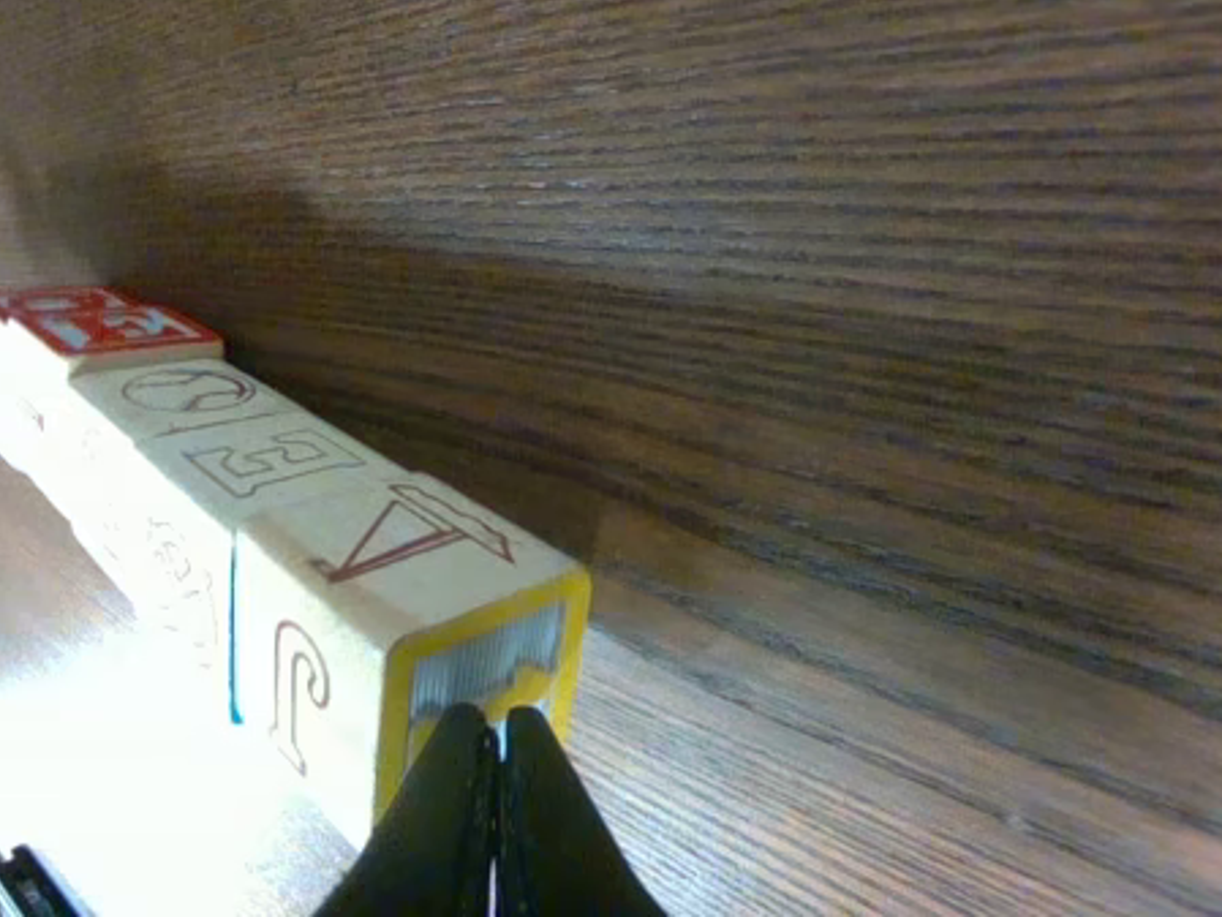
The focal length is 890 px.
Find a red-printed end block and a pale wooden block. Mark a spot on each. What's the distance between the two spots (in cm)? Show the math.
Red-printed end block: pixel (110, 330), depth: about 16.4 cm
Pale wooden block: pixel (415, 605), depth: about 9.4 cm
Gap in the image plane: about 7.3 cm
Depth gap = 16.4 - 9.4 = 7.0 cm
Straight-line distance = sqrt(gap in the image plane^2 + depth gap^2) = sqrt(7.3^2 + 7.0^2) = 10.1 cm
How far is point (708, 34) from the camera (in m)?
0.09
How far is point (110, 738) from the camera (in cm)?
31.9
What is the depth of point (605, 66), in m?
0.10
